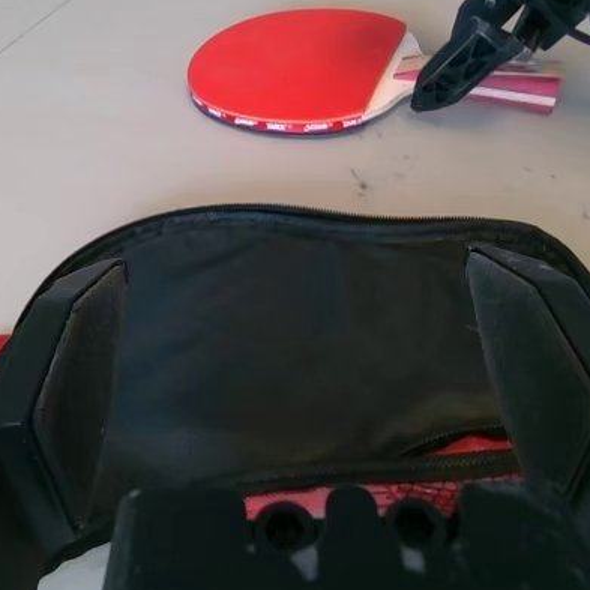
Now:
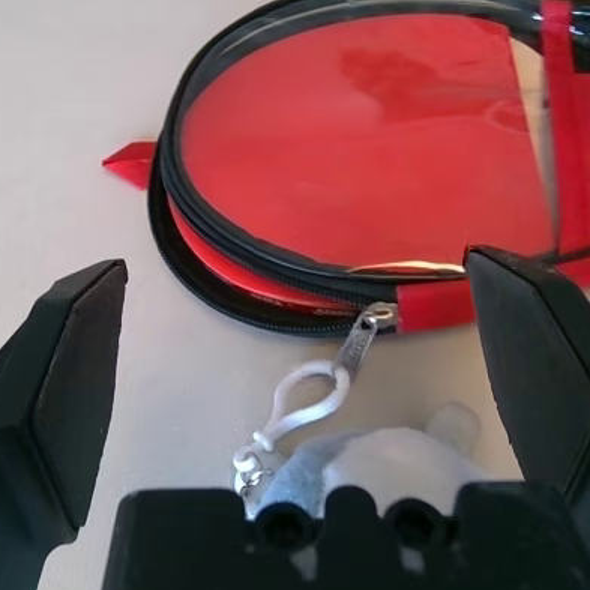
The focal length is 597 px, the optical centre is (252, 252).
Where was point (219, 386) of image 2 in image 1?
hidden
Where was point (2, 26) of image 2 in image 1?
[9, 191]
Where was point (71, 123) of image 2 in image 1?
hidden
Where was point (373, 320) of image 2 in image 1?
hidden
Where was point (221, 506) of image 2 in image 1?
on the gripper
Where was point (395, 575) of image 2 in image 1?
on the gripper
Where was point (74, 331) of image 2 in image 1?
on the gripper
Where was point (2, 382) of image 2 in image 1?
on the gripper
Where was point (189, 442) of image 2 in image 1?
out of view
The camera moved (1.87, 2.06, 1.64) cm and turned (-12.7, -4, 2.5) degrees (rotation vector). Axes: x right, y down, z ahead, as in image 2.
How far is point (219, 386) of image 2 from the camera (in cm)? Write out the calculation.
Match in image 1: hidden, so can't triangulate
Depth by eye ≈ 21.9 cm
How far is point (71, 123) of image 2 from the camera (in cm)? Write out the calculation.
Match in image 1: hidden, so can't triangulate
Depth by eye ≈ 30.6 cm
